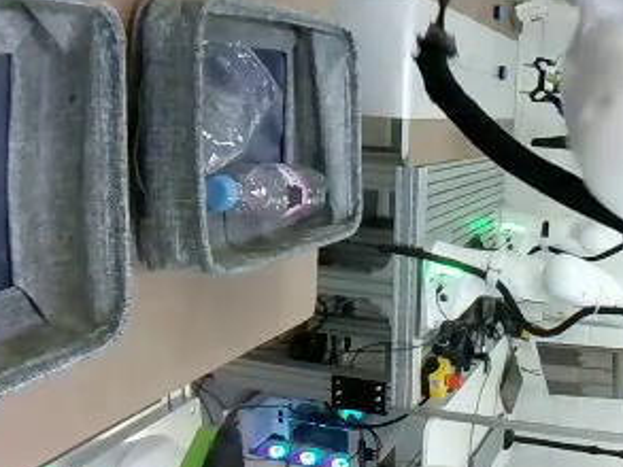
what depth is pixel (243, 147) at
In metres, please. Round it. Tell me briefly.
0.7 m, roughly.

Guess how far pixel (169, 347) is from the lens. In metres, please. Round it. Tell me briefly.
Depth: 0.7 m.

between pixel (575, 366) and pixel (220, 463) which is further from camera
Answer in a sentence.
Pixel (575, 366), it's more distant.

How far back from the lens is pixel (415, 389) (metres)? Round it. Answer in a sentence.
I'd say 1.8 m.

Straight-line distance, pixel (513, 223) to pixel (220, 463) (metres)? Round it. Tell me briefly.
Straight line: 2.4 m.

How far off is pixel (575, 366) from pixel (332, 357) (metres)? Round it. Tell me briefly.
Close to 1.1 m.

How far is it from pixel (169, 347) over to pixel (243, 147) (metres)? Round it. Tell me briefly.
roughly 0.2 m

